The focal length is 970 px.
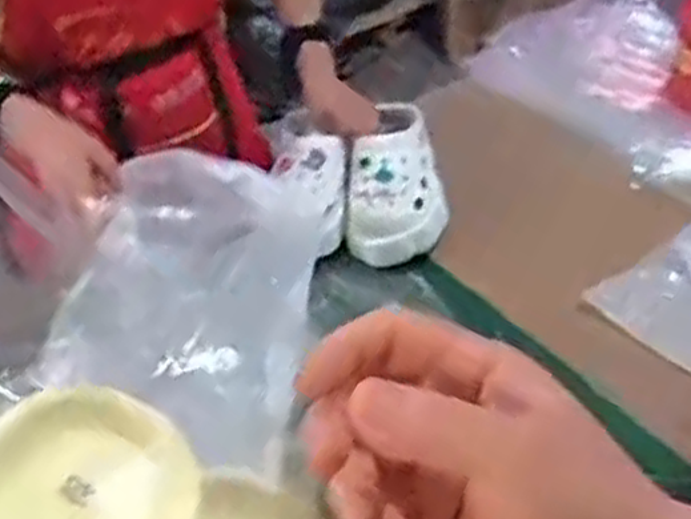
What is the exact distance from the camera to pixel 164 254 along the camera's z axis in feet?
3.056

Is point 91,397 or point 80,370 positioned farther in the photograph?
point 80,370

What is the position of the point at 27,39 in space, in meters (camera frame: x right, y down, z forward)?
(-0.361, -0.250, 1.120)

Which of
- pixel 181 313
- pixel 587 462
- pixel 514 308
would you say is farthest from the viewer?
pixel 514 308

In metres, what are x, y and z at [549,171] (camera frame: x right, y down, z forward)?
(0.289, -0.125, 1.381)

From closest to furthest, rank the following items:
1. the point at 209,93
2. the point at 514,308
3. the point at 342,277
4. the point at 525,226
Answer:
the point at 342,277
the point at 209,93
the point at 525,226
the point at 514,308

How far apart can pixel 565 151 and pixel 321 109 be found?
1.122 ft

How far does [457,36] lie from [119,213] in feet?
6.208

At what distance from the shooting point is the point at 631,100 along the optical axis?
1.358 meters

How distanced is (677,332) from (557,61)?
0.486m

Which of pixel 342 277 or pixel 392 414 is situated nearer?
pixel 392 414

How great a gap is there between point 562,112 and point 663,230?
0.221 meters

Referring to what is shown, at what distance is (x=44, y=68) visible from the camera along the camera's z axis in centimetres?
112.4

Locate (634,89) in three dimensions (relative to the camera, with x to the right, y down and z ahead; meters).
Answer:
(0.409, -0.240, 1.378)

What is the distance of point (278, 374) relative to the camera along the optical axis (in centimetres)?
96.5

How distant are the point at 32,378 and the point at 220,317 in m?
0.201

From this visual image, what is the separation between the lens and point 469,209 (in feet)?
5.137

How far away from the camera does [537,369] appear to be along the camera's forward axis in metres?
0.316

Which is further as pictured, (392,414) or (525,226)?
(525,226)

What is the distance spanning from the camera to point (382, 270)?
1.151 m

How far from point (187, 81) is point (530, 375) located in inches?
37.65

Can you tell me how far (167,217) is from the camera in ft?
2.990

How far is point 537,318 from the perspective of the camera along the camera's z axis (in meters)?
1.710
